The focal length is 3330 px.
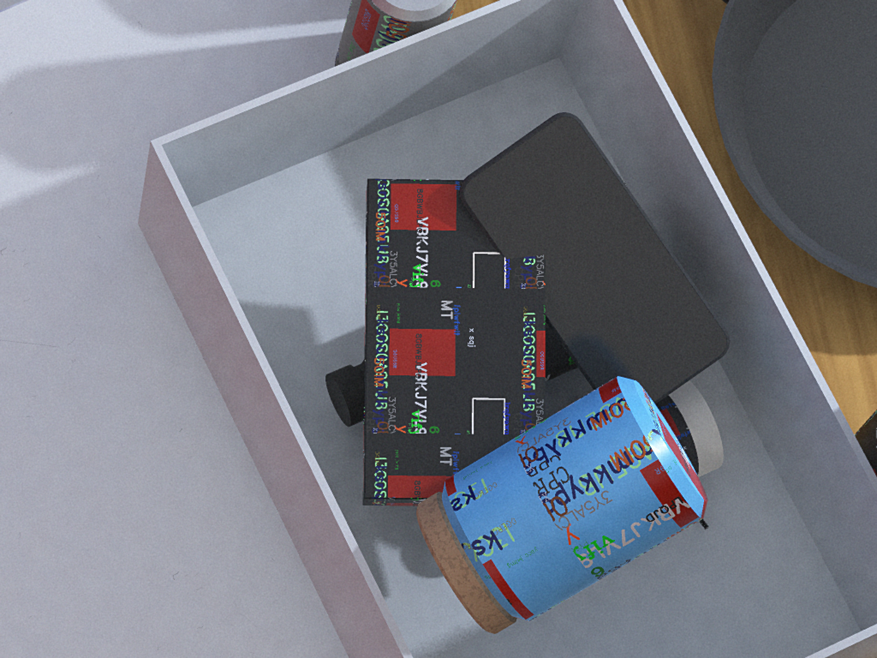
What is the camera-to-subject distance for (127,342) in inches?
69.74

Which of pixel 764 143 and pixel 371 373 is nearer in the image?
pixel 371 373

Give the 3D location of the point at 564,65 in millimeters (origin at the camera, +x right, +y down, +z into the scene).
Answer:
(70, -147, 1852)

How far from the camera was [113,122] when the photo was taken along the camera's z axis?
1810mm

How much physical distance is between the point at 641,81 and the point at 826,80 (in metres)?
0.17

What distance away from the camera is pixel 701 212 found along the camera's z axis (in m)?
1.75

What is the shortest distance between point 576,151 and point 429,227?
8.4 cm

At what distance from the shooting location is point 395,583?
68.75 inches

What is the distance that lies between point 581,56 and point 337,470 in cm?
26.7

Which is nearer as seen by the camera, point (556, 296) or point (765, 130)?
point (556, 296)

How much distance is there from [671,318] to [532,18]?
0.624ft

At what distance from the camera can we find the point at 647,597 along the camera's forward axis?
176.3 centimetres

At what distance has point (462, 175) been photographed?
1.82 metres

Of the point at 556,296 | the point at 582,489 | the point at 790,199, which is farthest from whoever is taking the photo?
the point at 790,199

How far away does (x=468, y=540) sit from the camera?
1.59m

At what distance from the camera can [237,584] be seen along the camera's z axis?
1.74 metres

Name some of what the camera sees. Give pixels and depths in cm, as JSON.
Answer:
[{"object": "phone", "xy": [595, 260], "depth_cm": 168.8}, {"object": "box", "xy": [443, 341], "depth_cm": 167.8}]

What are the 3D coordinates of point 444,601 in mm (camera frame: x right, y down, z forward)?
(3, 143, 1747)
